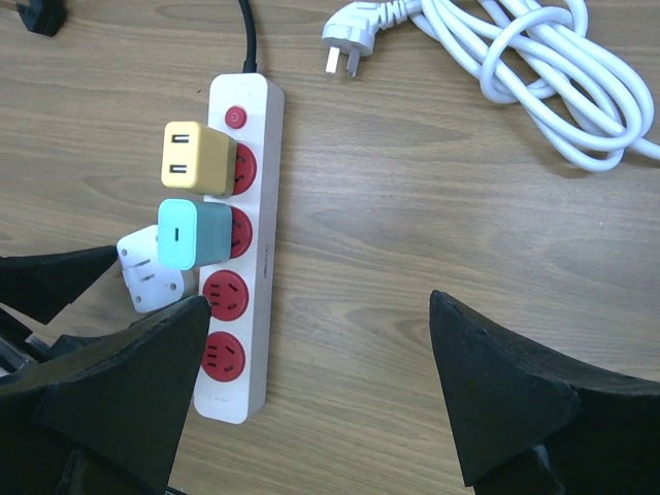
Is the plug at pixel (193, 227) narrow enough for gripper fingers that max out at 0.8 in?
Answer: no
The plug won't move. To reach it, does the yellow adapter go up or down in the image?
Answer: down
Is the yellow adapter too broad to fit between fingers with a 0.8 in opening?
Answer: yes
Centring the plug horizontally in the frame: does it need to travel right or left?
Answer: right
Which 3D move takes the white power strip at pixel (245, 103) to the plug at pixel (193, 227), stated as camera left/right, up/down and forward/back distances? (Unit: inches) No need to be exact.
Answer: 1 left; 3 down; 2 back
Does the yellow adapter need to be pushed right or left to be horizontally centred in the photo?
Answer: right
